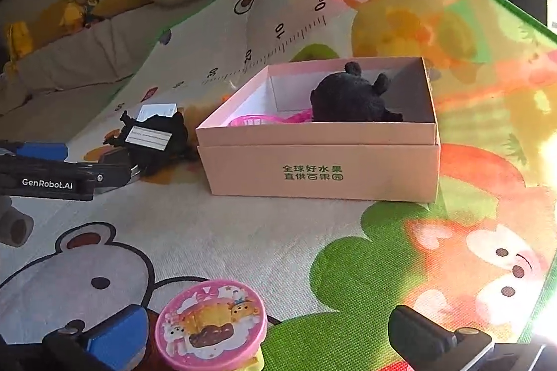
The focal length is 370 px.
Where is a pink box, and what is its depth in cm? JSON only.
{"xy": [322, 168], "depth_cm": 28.8}
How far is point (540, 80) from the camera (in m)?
0.32
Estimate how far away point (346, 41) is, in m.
0.51
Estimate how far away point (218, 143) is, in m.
0.31
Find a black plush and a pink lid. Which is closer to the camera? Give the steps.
Black plush: pixel (354, 96), depth ~ 32.9 cm
Pink lid: pixel (213, 339), depth ~ 16.6 cm
Comparison: 16.6 < 32.9
Closer to the camera: pink lid
